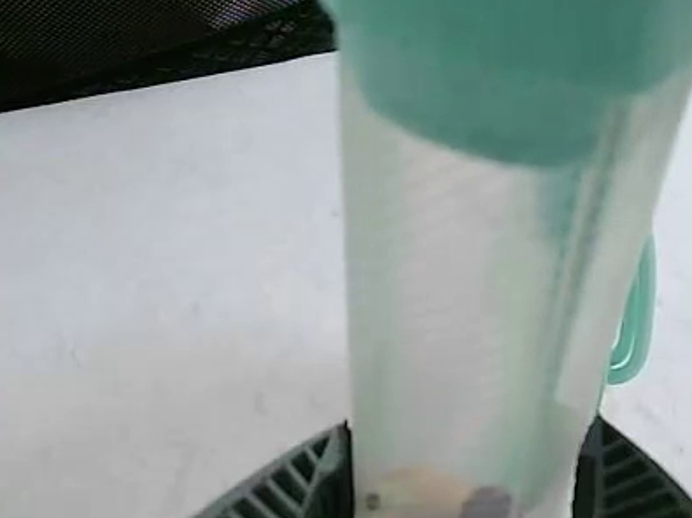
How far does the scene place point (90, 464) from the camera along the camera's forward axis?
0.278 metres

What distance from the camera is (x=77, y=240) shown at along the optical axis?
366 millimetres

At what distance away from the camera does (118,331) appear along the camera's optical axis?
322 millimetres

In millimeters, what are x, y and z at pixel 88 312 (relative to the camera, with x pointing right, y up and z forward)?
(-105, -22, 332)

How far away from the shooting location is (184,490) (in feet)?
0.870

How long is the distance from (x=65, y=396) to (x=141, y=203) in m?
0.110

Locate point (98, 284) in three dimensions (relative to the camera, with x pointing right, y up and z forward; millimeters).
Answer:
(-104, -11, 344)

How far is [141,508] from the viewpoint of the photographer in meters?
0.262

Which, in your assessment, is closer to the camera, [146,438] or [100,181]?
[146,438]

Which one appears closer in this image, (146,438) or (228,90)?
(146,438)

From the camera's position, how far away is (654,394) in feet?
0.881

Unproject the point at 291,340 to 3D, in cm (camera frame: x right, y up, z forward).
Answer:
(-2.1, -3.2, 30.7)

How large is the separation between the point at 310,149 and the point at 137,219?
0.089 metres

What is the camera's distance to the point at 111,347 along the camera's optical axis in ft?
1.037

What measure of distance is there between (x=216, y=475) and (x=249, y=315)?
2.85 inches

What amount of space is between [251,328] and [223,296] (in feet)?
0.075

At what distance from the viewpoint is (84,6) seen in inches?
23.10

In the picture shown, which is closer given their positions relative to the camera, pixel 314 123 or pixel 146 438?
pixel 146 438

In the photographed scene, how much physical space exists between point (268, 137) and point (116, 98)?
0.099 metres

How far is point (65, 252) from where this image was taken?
14.21 inches

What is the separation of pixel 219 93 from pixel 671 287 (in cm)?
25.9
